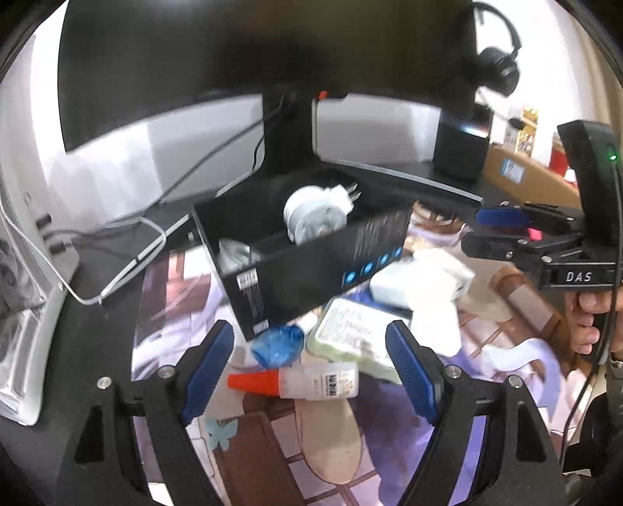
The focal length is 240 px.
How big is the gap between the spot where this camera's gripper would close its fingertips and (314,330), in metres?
0.04

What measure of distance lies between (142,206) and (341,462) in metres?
0.66

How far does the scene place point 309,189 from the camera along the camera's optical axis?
9.74 inches

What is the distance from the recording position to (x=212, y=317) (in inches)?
7.64

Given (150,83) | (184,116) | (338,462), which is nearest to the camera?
(338,462)

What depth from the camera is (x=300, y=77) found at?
0.20m

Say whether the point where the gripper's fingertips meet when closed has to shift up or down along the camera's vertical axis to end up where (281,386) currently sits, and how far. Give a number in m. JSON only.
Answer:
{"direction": "down", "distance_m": 0.045}

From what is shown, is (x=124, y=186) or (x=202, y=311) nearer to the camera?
(x=202, y=311)

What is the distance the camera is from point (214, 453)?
4.18 inches

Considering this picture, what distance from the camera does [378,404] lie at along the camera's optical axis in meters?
0.14

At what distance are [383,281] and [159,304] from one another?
21.3cm

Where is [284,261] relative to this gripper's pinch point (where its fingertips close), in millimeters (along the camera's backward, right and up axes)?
(-20, -16, 33)

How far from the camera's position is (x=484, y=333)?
16.8cm

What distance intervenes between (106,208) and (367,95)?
65.2cm

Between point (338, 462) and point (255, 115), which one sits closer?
point (338, 462)

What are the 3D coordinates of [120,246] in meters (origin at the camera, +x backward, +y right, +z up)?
(-0.281, -0.288, 0.018)

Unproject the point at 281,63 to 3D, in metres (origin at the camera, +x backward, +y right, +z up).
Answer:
(-0.186, -0.029, 0.204)

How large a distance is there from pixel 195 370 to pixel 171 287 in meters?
0.18

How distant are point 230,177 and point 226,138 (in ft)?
0.33

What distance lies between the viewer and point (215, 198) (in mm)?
215

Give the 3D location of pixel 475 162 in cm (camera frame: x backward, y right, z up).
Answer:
(-42.6, 38.7, 22.5)

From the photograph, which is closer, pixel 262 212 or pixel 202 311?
pixel 202 311

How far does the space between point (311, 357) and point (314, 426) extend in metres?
0.05

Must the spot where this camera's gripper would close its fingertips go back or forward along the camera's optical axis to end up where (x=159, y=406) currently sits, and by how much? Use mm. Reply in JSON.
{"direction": "back", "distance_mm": 79}

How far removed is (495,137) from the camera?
46.6 centimetres

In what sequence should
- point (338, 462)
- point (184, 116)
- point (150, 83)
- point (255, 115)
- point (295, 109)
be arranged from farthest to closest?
point (255, 115) → point (184, 116) → point (295, 109) → point (150, 83) → point (338, 462)

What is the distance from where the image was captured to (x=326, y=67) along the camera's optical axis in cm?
20.3
